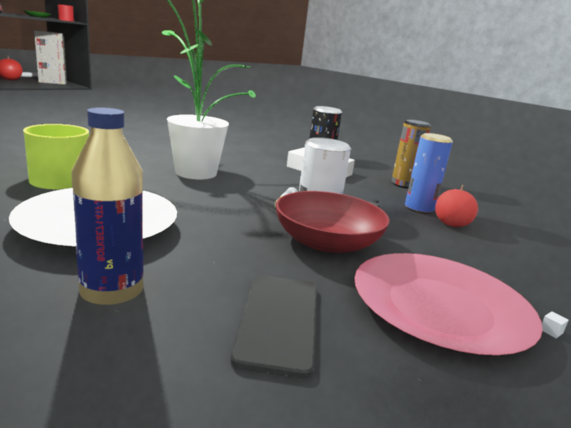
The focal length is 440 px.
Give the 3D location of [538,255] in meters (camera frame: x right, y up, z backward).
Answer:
(0.382, -0.063, -0.663)

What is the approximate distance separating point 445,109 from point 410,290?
2.14m

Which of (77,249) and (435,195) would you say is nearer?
(77,249)

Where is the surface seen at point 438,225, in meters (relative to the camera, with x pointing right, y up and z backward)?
(0.255, -0.020, -0.732)

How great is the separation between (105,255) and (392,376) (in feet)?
0.92

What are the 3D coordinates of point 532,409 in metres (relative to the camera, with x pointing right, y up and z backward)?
(0.203, -0.161, -0.361)

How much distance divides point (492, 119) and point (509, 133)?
0.42 m

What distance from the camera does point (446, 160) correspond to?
2.452 feet

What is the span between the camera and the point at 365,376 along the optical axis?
0.38m

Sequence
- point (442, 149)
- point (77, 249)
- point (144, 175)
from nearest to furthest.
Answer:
point (77, 249) → point (442, 149) → point (144, 175)

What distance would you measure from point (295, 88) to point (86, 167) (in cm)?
228.5

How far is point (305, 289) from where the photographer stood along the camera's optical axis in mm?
480

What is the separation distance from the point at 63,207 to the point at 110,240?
25.0cm

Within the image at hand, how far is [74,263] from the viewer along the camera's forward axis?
489 millimetres

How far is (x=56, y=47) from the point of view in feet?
5.19

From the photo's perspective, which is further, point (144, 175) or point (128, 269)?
point (144, 175)

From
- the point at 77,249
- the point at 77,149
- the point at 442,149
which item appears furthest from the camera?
the point at 442,149

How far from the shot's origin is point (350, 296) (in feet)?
1.62

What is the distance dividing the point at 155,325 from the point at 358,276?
0.750ft

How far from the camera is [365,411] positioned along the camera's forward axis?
339 millimetres

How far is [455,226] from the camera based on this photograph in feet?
2.37

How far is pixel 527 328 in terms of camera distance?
0.45 m

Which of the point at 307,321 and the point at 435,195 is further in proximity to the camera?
the point at 435,195
